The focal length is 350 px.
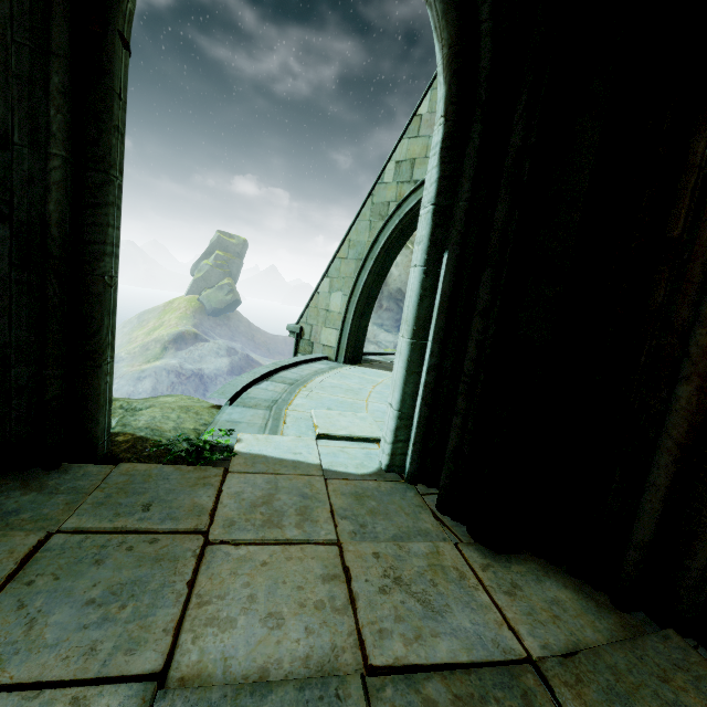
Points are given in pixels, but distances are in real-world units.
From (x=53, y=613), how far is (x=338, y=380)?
521 centimetres

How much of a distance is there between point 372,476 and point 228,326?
70.1 meters

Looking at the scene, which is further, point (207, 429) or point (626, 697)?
point (207, 429)

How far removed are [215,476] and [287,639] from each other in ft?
4.60

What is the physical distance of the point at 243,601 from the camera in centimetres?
174

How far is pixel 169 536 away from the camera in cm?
206

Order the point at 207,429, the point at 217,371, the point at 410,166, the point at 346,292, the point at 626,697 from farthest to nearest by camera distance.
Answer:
the point at 217,371 → the point at 346,292 → the point at 410,166 → the point at 207,429 → the point at 626,697

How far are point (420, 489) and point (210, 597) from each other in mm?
1860

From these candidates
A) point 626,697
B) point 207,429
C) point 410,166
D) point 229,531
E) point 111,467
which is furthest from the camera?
point 410,166

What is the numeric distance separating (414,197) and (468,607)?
6.92 metres

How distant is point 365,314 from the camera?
821cm

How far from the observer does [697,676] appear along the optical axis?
155cm

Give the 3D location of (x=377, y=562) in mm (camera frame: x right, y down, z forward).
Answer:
(141, 1242, 2098)

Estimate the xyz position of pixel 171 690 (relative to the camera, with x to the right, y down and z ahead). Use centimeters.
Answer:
(-66, 122, 128)

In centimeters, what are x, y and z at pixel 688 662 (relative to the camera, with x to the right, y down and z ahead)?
(153, 141, 161)

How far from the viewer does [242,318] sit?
237 ft

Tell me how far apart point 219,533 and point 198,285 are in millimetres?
74946

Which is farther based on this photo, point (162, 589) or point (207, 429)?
point (207, 429)

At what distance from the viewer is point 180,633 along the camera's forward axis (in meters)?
1.54

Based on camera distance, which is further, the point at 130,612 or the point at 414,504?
the point at 414,504

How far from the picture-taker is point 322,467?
317 cm

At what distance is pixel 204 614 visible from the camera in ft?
5.37

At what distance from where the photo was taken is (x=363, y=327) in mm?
8367
